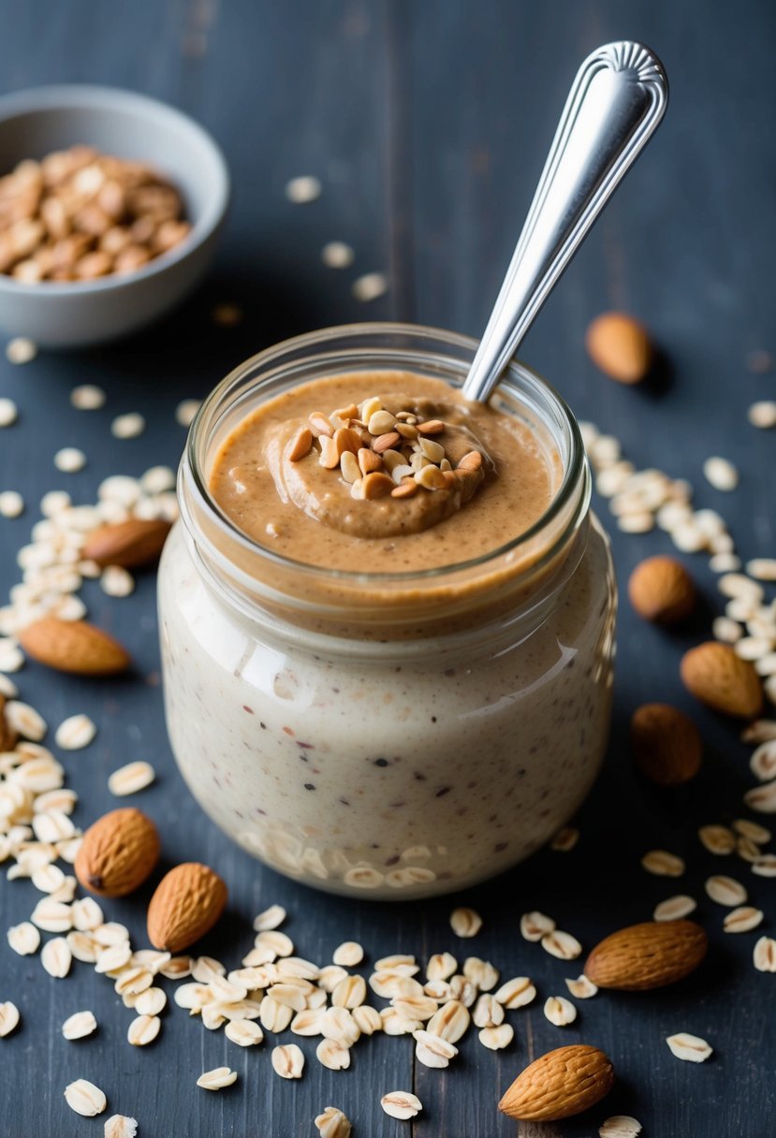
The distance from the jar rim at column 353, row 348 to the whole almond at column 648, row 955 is 135 mm.
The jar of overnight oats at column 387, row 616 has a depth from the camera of 354 mm.
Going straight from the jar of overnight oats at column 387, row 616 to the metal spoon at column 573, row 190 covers 84 mm.
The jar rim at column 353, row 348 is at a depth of 410 mm.
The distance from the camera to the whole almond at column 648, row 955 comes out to 399 mm.
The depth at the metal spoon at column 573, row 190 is 365 mm.
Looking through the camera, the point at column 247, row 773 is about 384 mm away.
